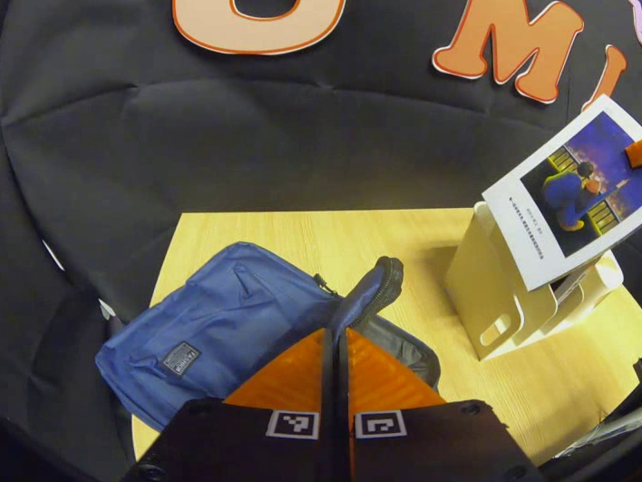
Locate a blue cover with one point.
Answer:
[581, 192]

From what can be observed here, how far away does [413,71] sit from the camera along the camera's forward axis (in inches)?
16.20

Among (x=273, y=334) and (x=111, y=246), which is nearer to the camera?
(x=273, y=334)

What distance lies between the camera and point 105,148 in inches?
16.88

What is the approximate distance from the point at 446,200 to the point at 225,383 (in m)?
0.701

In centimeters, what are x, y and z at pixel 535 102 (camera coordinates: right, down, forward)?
(49.9, -34.8, 45.8)

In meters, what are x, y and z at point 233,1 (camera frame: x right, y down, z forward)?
(-0.138, -0.406, 0.278)

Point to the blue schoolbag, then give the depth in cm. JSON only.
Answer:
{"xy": [218, 326], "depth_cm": 34.1}

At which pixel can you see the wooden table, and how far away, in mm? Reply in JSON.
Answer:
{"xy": [291, 233], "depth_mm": 646}

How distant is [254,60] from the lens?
1.245ft

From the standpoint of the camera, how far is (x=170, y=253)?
1.840 feet

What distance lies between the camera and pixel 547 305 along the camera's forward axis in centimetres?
35.8

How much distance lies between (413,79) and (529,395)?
2.239 ft

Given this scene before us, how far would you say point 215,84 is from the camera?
407 millimetres

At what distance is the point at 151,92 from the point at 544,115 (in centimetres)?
86.2

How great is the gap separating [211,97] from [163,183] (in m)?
0.253

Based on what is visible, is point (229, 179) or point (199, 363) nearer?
point (199, 363)

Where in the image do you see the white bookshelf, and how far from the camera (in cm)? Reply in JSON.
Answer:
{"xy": [491, 290], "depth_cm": 40.5}

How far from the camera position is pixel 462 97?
46.1cm

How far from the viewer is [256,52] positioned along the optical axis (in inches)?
14.39

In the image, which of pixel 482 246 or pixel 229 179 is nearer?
pixel 482 246
